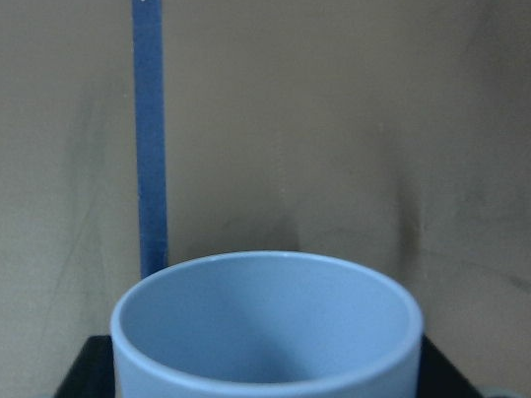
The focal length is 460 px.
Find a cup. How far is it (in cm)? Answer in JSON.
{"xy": [249, 332], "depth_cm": 15.2}
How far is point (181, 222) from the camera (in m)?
0.162
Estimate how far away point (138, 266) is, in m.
0.163
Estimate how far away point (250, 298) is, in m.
0.152
